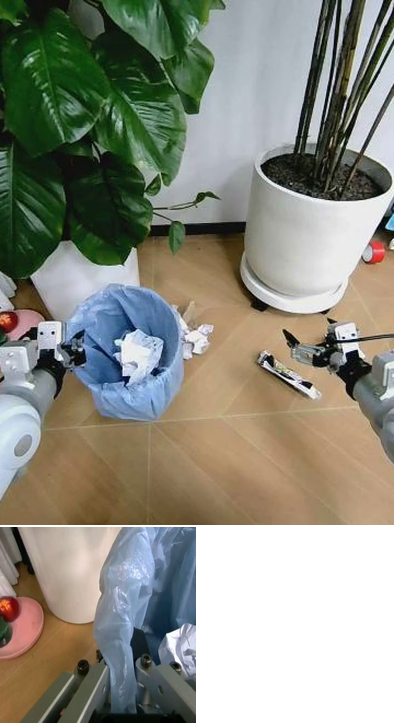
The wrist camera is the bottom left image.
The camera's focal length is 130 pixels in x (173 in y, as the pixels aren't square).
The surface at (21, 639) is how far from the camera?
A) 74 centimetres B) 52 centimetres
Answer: B
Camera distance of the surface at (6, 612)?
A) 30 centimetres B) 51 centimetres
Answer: B
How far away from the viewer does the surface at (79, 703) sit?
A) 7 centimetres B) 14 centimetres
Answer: A
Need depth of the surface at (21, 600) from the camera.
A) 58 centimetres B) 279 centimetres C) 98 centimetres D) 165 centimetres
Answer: A
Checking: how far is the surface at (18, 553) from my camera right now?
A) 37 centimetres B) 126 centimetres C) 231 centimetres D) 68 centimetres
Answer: D
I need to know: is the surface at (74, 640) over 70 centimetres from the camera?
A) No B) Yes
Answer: A
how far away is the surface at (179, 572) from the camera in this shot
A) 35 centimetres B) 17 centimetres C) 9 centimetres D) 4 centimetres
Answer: B
